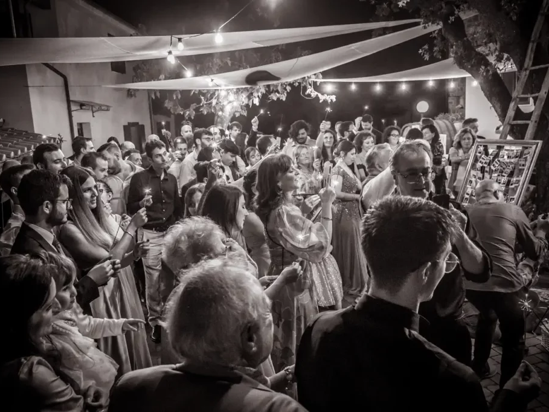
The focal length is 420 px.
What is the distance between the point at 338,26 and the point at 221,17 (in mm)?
11537

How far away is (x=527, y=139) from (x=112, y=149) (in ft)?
17.4

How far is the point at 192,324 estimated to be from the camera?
3.55ft

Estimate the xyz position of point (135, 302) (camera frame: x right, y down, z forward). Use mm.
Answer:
(-1020, 712, 3027)

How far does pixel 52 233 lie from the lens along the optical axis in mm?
2399

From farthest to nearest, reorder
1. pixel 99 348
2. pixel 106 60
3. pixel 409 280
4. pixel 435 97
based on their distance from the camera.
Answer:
pixel 435 97, pixel 106 60, pixel 99 348, pixel 409 280

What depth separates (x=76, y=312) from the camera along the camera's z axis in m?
2.10

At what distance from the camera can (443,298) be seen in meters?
2.16

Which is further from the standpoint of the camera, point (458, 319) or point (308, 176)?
point (308, 176)

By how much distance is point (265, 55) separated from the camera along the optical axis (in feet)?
44.4

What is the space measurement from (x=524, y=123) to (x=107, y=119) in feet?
46.2

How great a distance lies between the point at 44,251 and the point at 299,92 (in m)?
18.0

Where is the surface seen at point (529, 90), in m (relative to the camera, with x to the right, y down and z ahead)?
(3.14, -1.43, 5.22)

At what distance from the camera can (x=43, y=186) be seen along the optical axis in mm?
2302

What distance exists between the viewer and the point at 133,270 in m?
4.86

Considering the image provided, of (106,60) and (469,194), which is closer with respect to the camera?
(469,194)

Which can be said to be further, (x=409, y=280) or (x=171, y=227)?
(x=171, y=227)

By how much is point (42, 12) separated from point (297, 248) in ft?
41.3

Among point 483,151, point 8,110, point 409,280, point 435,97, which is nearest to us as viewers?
point 409,280

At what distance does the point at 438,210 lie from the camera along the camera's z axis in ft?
4.71

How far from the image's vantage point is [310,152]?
579 cm

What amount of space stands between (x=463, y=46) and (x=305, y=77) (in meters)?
4.57

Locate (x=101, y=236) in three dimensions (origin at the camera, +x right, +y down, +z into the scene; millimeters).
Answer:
(-1169, 206, 2772)
